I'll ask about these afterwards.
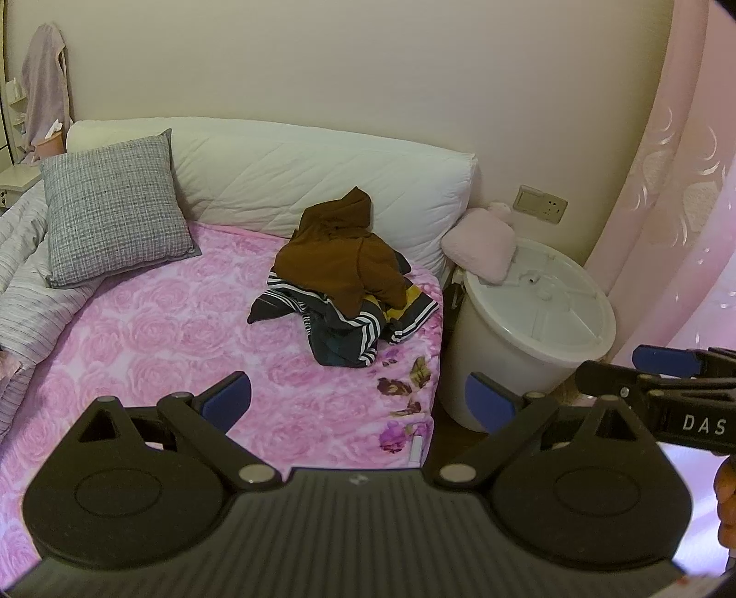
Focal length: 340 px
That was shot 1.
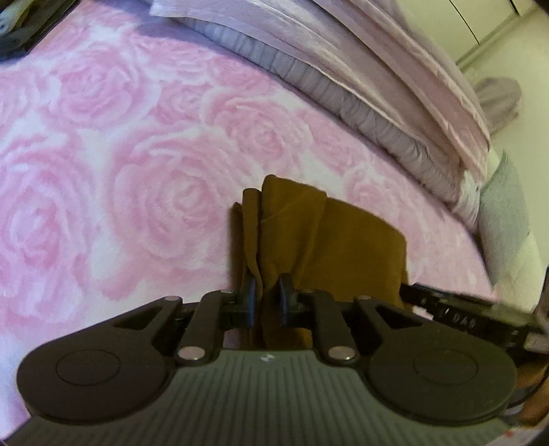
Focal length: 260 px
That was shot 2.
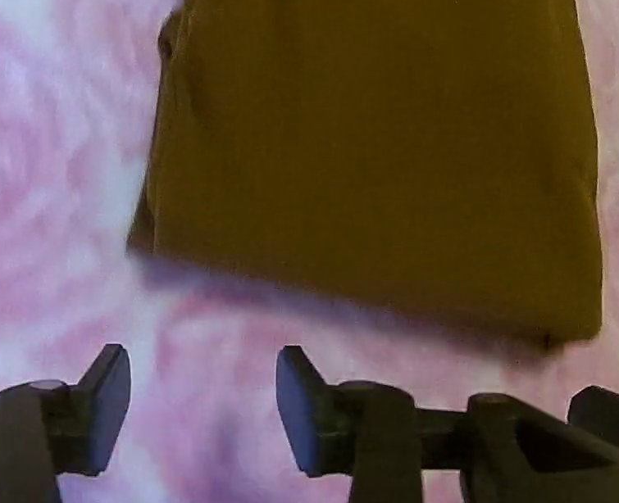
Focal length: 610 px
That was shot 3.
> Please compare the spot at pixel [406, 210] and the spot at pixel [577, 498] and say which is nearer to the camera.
the spot at pixel [577, 498]
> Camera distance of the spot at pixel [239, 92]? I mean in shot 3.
approximately 242 millimeters
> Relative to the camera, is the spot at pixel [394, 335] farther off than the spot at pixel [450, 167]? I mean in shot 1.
no
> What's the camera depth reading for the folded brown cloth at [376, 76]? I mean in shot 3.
approximately 261 millimeters
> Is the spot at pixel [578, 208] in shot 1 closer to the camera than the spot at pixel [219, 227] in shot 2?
no
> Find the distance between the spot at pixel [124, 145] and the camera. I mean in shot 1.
approximately 700 millimeters
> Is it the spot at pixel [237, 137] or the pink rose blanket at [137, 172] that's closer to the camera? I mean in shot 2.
the pink rose blanket at [137, 172]
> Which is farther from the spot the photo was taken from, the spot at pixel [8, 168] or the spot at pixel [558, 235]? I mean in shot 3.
the spot at pixel [558, 235]
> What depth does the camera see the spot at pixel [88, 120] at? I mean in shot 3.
approximately 240 millimeters
